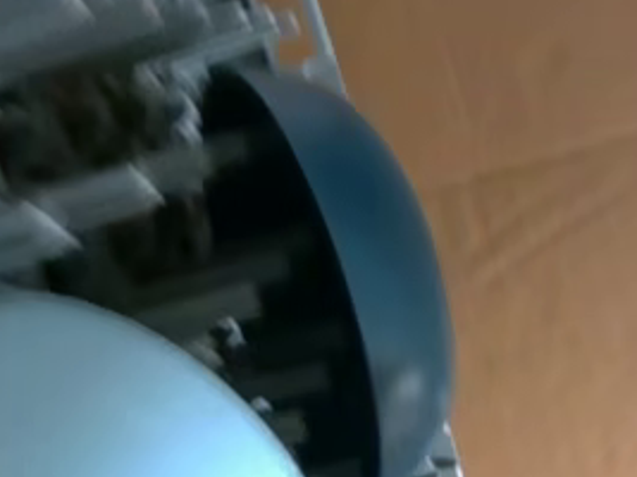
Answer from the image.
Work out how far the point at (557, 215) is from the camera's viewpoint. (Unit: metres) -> 0.70 metres
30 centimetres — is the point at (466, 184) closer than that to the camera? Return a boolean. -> False
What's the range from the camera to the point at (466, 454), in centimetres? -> 78 centimetres
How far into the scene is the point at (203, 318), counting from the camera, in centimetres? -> 30 centimetres
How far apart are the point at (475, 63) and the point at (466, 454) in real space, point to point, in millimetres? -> 392 millimetres
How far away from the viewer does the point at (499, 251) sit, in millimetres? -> 723 millimetres
